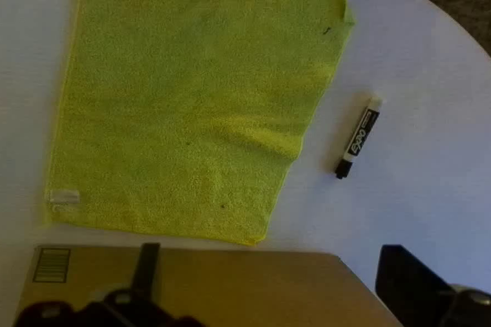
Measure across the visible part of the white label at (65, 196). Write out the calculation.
True size ≈ 3.7 cm
Edges: (50, 196), (79, 196)
Size in pixels = 79 - 50 = 29 px
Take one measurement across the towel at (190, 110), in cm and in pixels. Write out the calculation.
True size ≈ 31.7 cm
Edges: (61, 96), (309, 123)
Size in pixels = √((309 - 61)² + (123 - 96)²) = 249 px
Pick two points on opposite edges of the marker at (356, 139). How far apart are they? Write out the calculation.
True size ≈ 11.8 cm
Edges: (337, 178), (378, 98)
Size in pixels = √((378 - 337)² + (178 - 98)²) = 90 px
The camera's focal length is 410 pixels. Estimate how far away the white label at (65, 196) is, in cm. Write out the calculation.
Distance from the camera = focal length · true size / size in pixels = 410 · 3.7 / 29 = 52.3 cm
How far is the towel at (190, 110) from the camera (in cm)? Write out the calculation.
Distance from the camera = focal length · true size / size in pixels = 410 · 31.7 / 249 = 52.2 cm
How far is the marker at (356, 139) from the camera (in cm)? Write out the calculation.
Distance from the camera = focal length · true size / size in pixels = 410 · 11.8 / 90 = 53.8 cm
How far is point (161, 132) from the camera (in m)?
0.516
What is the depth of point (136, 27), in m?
0.456
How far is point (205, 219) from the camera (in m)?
0.581
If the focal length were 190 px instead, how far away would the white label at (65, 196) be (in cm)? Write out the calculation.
Distance from the camera = focal length · true size / size in pixels = 190 · 3.7 / 29 = 24.2 cm
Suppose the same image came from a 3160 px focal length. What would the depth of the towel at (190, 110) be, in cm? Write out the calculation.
Distance from the camera = focal length · true size / size in pixels = 3160 · 31.7 / 249 = 402.3 cm
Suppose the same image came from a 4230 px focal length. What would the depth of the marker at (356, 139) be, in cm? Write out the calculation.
Distance from the camera = focal length · true size / size in pixels = 4230 · 11.8 / 90 = 554.6 cm
